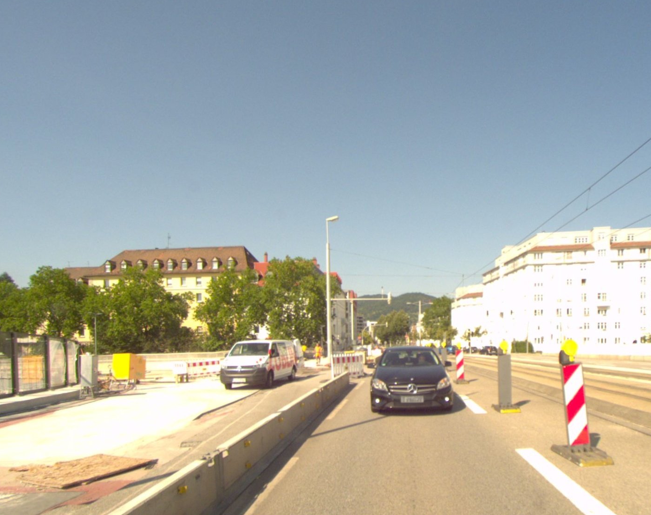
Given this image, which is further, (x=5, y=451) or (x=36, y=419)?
(x=36, y=419)

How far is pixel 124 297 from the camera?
74.1m

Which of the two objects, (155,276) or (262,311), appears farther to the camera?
(155,276)

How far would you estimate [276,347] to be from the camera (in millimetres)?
18262

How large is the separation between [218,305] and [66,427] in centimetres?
6349

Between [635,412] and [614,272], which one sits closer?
[635,412]

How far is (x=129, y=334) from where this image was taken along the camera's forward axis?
75.1 m

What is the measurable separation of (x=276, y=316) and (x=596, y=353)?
4449 centimetres

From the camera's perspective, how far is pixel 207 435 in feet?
26.2

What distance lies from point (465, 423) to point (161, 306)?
73058 mm

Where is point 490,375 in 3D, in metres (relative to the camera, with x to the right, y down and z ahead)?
(6.95, 4.83, 16.39)

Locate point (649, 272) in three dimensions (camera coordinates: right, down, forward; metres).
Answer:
(60.05, 1.96, 70.90)

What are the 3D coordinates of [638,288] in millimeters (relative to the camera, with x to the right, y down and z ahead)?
(58319, 4946, 70939)

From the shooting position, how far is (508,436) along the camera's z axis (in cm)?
632

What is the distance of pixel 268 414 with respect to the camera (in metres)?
10.2

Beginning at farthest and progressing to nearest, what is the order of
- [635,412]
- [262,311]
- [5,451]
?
[262,311], [5,451], [635,412]

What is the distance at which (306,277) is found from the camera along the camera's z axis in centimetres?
7027

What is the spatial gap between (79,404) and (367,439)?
36.9ft

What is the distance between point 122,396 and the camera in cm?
1660

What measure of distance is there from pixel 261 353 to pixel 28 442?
11.3m

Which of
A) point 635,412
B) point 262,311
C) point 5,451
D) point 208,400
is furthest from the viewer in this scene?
point 262,311

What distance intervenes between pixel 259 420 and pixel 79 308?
3123 inches

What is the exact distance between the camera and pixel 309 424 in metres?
8.19
